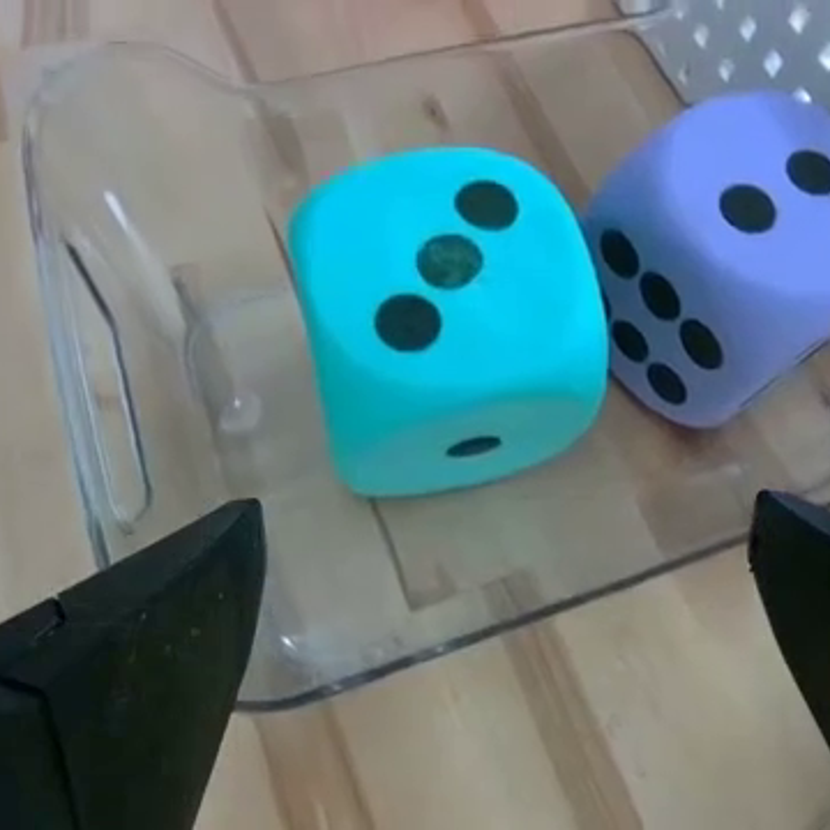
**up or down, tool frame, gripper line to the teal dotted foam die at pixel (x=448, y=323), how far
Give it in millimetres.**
Up by 8 mm.

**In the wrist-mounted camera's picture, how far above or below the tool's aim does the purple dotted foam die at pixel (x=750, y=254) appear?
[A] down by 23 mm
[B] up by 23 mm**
B

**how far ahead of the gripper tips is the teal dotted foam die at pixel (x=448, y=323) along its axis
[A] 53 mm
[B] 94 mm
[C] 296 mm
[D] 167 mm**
B

